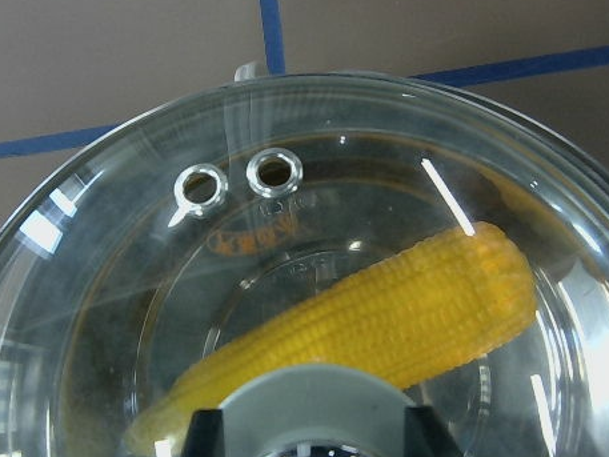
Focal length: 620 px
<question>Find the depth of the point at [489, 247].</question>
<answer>around 0.24 m</answer>
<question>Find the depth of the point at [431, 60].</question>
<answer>around 0.34 m</answer>
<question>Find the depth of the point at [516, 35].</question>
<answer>around 0.33 m</answer>
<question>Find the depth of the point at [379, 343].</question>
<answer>around 0.24 m</answer>
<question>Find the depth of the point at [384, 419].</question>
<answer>around 0.15 m</answer>
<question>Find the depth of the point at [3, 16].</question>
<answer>around 0.35 m</answer>
